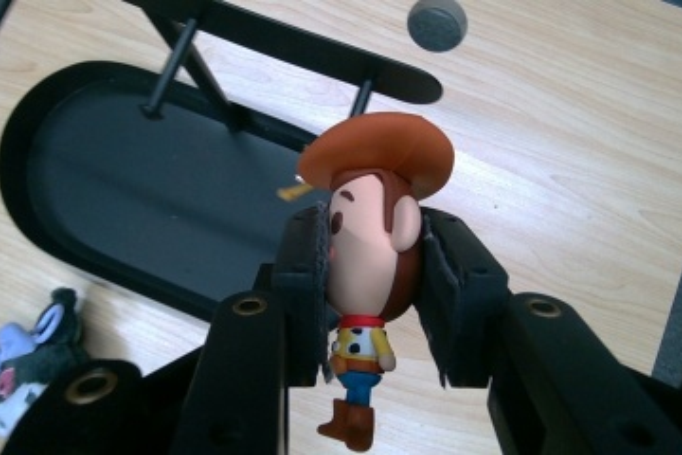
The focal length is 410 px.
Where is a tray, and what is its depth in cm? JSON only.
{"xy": [78, 179], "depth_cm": 32.5}
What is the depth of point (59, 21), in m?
0.33
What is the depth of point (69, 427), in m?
0.05
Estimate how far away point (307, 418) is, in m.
0.31
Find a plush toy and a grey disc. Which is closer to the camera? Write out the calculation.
Plush toy: at (21, 364), depth ≈ 27.1 cm
Grey disc: at (438, 23), depth ≈ 33.0 cm
Depths: 27.1 < 33.0
Closer: plush toy
